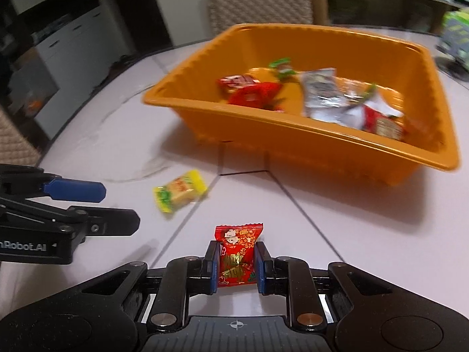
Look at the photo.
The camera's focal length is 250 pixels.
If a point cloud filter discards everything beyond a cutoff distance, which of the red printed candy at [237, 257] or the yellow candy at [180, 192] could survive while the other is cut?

the red printed candy

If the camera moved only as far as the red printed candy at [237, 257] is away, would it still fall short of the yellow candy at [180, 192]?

yes

